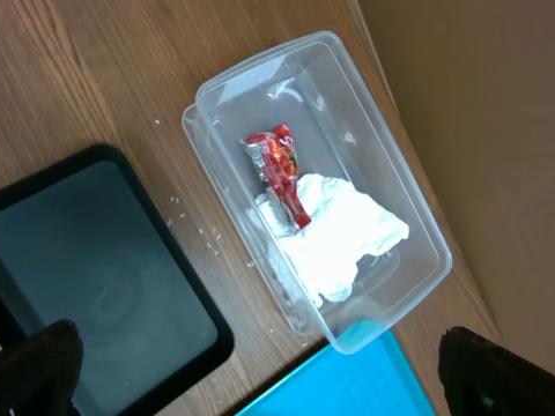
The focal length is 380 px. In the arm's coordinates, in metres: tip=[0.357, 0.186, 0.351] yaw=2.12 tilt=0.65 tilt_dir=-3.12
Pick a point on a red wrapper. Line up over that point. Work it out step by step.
Red wrapper: at (269, 145)
Spot straight below the gripper: (148, 266)
Gap right in the picture ~ 0.136 m
Gap up in the picture ~ 0.149 m
Picture right, in the arm's axes = (cos(yaw), sin(yaw)) = (cos(2.12), sin(2.12)) = (-0.522, 0.853)
Picture up, in the arm's axes = (-sin(yaw), cos(yaw)) = (-0.853, -0.522)
Move = gap right * picture right + gap up * picture up = 0.136 * (-0.522, 0.853) + 0.149 * (-0.853, -0.522) = (-0.198, 0.038) m
New position = tip + move = (0.357, 0.186) + (-0.198, 0.038) = (0.159, 0.224) m
Length of the move = sqrt((-0.198)**2 + 0.038**2) = 0.202 m
Lined up already (within 0.02 m)? 0.202 >= 0.02, so no
